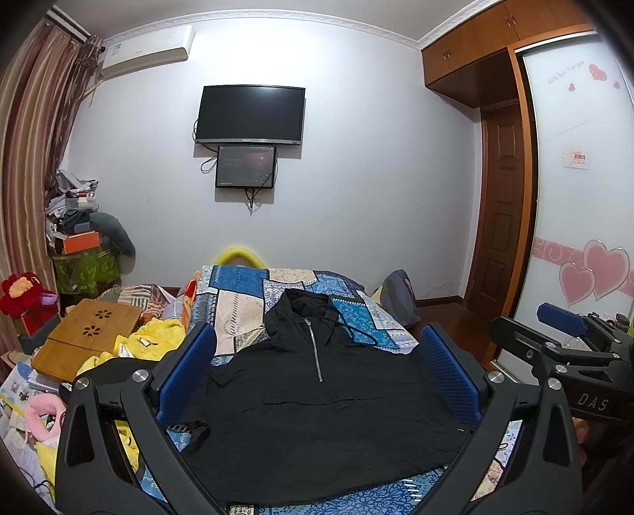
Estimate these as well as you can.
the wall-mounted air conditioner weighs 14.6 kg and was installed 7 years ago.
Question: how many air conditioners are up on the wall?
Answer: there's one air conditioner, up in the top left.

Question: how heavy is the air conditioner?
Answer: 14.6 kg

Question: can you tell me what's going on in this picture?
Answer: a black hooded top is laid out on a bed with a patchwork cover in a cluttered bedroom, with gripper jaws on both sides and a screen on the wall.

Question: depth of the patchwork bed cover at (238, 301)
No need to be exact.
Answer: Around 0.8 meters

Question: Estimate the distance that separates the spot at pixel (210, 64) and the spot at pixel (142, 126). No need to be exact.
Answer: Around 0.7 meters

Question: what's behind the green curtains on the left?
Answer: the curtains on the left aren't green, they're striped in brownish and pinkish tones, and i can't see what's behind them.

